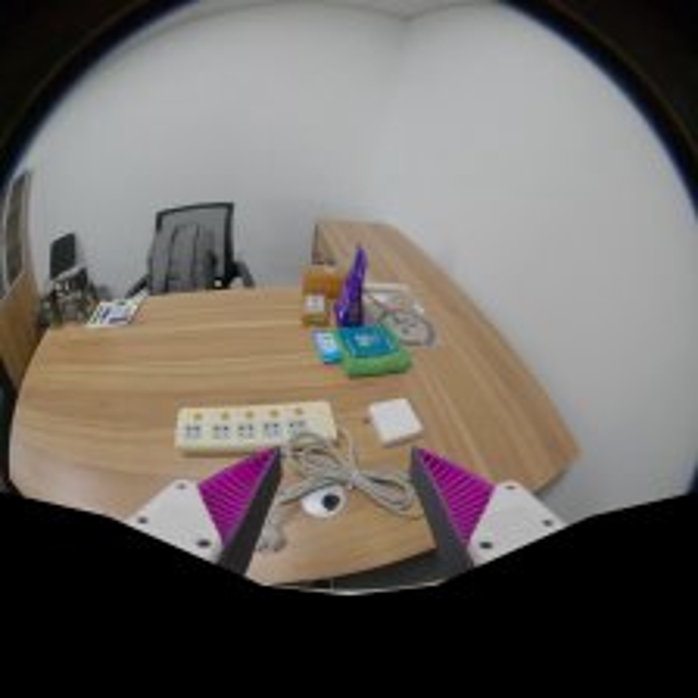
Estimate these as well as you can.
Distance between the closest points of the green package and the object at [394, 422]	0.09m
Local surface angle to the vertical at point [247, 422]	89°
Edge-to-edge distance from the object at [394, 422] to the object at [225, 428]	0.07m
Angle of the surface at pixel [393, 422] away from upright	89°
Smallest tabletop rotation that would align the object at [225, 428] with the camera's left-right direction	14°
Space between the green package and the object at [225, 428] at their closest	0.11m
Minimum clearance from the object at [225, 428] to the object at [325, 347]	0.14m
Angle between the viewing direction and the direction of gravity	49°
